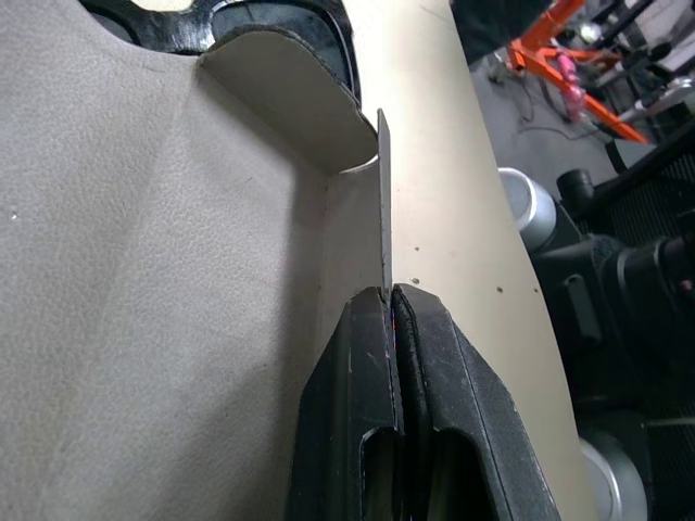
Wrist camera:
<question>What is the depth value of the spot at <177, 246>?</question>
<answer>About 0.096 m.</answer>
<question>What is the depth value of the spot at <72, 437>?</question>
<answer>About 0.073 m.</answer>
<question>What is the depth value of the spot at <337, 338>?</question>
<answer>About 0.071 m.</answer>
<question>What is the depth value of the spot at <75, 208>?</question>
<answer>About 0.091 m.</answer>
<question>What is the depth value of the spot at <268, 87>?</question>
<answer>About 0.125 m.</answer>
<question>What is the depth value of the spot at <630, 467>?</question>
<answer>About 0.280 m.</answer>
